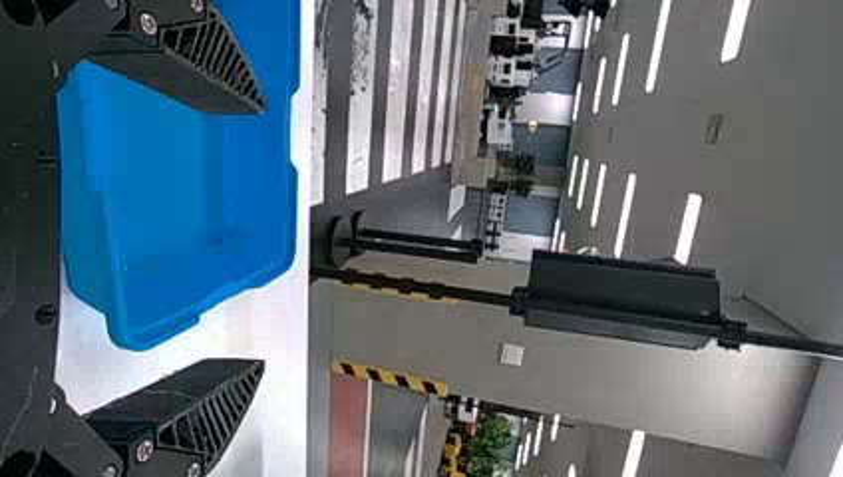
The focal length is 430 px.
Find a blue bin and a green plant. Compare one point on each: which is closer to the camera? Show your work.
Blue bin: pixel (179, 177), depth ≈ 41.6 cm
Green plant: pixel (490, 442), depth ≈ 968.8 cm
Comparison: 41.6 < 968.8
Closer to the camera: blue bin
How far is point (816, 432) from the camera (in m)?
2.148
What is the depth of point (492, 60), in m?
8.984
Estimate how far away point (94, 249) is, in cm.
28.5
